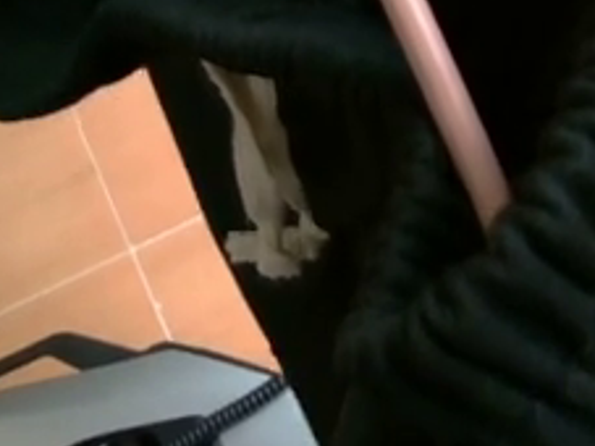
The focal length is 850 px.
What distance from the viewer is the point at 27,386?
95.6cm

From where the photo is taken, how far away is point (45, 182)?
129.2 centimetres

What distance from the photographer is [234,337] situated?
45.50 inches

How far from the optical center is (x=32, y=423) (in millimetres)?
930

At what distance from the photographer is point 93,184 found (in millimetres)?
1278

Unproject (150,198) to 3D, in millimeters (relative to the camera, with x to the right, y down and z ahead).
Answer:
(-200, -38, 1256)

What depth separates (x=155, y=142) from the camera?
4.239 feet

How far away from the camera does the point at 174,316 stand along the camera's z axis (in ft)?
3.877

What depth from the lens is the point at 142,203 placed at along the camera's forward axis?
1.254 metres

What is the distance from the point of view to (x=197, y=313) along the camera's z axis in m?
1.178
